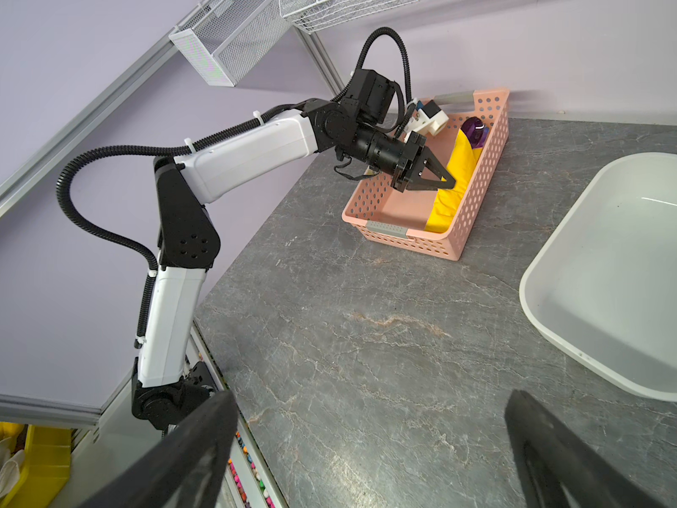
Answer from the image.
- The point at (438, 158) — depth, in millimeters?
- 554 mm, roughly.
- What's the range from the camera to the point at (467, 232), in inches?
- Maybe 16.9 in.
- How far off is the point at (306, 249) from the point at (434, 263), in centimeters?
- It comes to 30.4 cm.
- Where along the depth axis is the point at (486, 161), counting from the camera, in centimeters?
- 42.4 cm.
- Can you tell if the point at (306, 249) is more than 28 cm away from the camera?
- Yes
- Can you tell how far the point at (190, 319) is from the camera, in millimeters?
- Roughly 444 mm from the viewpoint.
